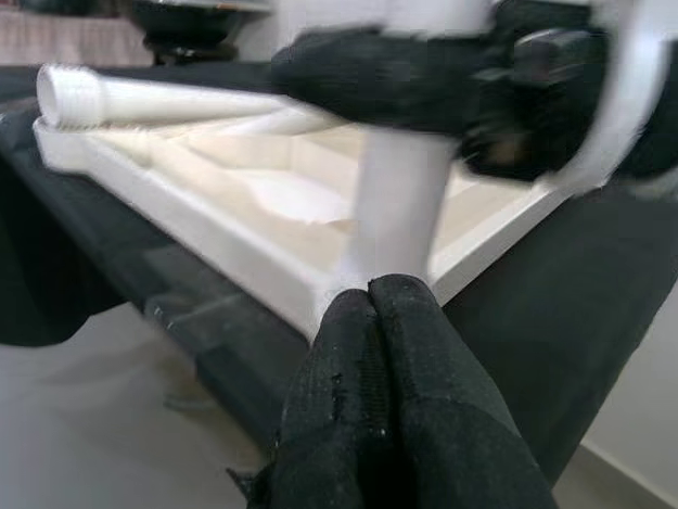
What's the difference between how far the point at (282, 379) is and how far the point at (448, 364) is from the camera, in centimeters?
16.4
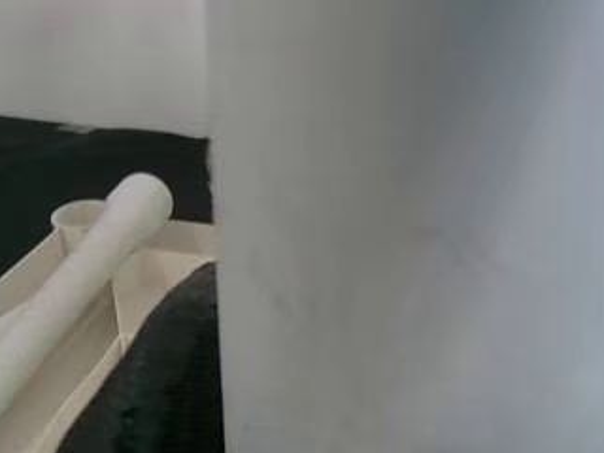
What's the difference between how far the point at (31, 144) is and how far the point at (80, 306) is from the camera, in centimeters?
29.6
